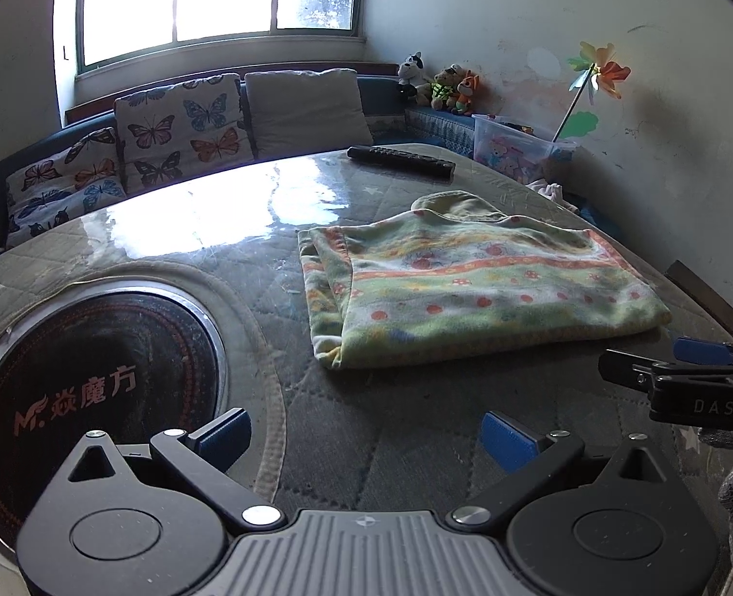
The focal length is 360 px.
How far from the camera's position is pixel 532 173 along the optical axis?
130.4cm

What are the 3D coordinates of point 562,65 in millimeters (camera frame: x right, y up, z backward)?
(874, 1074, -1198)

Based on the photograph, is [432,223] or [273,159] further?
[273,159]

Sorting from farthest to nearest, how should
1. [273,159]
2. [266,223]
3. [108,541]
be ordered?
[273,159], [266,223], [108,541]

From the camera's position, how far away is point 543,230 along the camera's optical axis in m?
0.340

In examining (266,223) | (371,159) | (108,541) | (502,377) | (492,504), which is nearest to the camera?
(108,541)

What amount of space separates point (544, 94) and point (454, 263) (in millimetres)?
1625

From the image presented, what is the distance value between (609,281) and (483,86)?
5.916 feet

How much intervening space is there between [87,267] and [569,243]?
0.498m

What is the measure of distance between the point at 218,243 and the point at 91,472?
27.4 cm

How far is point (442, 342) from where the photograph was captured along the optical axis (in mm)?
203

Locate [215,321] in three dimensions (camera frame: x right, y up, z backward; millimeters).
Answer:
(-105, -15, -234)

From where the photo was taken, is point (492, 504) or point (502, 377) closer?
point (492, 504)

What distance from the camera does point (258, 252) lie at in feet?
0.995

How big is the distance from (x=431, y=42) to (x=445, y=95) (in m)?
0.464

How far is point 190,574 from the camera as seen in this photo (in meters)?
0.037

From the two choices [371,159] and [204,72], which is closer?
[371,159]

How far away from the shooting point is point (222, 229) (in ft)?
1.106

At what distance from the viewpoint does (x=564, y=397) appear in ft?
0.650

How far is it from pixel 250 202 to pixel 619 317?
39.1 centimetres

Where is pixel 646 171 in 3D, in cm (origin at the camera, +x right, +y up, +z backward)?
(112.0, 53.9, -105.6)

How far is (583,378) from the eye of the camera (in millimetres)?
211

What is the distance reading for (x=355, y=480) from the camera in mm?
155
